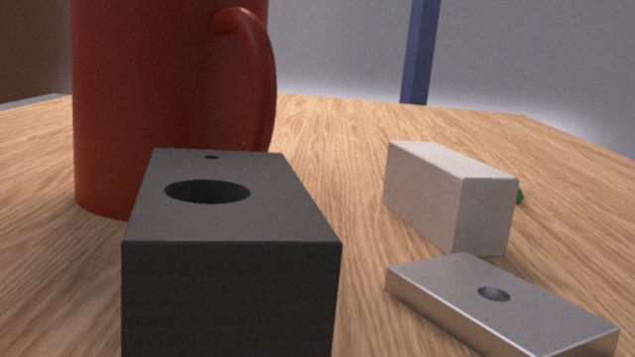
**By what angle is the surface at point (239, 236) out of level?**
1°

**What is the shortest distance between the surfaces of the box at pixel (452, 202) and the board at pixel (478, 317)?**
0.5 inches

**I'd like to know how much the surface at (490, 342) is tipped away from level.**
90°

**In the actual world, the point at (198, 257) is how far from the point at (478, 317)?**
3.6 inches

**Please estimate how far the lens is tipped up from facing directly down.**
75°

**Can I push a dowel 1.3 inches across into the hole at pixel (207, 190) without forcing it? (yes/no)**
No

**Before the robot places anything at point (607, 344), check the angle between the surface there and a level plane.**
90°

